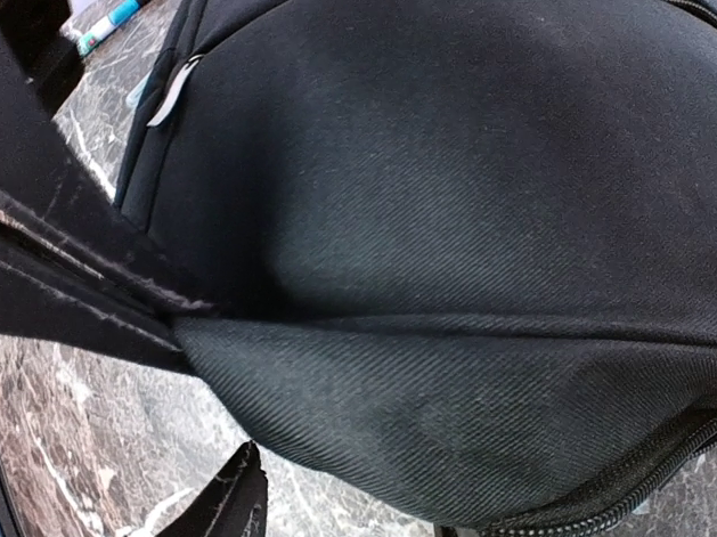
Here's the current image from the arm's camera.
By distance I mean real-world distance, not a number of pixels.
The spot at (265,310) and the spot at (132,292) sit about 0.03m from each other.
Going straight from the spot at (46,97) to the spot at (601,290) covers 0.14m.
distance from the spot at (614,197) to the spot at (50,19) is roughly 0.14m
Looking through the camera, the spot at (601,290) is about 0.07m away.
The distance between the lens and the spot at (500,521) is 0.06m.
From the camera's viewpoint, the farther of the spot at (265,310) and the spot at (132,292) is the spot at (265,310).
